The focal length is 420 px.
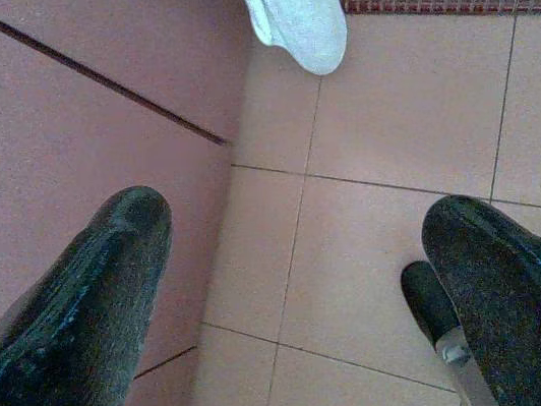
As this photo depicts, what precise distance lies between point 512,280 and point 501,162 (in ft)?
2.104

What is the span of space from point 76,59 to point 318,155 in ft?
1.431

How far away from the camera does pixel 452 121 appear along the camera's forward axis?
25.47 inches

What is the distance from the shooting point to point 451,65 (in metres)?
0.651

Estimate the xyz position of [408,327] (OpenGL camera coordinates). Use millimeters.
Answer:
(219, -197, -664)

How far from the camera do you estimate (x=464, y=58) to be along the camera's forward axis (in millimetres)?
645

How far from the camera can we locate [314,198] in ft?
2.370

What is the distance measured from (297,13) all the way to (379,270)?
0.412 m

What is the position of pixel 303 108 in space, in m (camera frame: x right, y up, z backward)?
(0.058, 0.167, -0.726)

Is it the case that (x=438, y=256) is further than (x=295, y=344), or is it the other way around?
(x=295, y=344)

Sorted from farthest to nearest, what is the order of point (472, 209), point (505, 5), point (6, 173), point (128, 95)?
point (505, 5) > point (128, 95) > point (6, 173) > point (472, 209)

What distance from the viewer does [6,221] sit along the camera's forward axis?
32.2 cm

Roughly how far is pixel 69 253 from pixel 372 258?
651mm

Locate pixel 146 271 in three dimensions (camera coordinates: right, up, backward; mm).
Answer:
(-25, -14, -86)

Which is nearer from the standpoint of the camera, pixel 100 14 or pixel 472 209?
pixel 472 209

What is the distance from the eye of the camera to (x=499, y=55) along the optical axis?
630 mm

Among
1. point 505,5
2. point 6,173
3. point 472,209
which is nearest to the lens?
point 472,209

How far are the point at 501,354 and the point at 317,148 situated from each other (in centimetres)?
65.0

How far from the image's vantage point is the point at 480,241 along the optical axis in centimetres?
7.9

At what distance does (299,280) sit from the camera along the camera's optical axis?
726mm

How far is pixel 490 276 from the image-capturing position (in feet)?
0.253

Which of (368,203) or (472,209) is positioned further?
(368,203)

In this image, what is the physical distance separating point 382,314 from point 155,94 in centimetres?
48.4
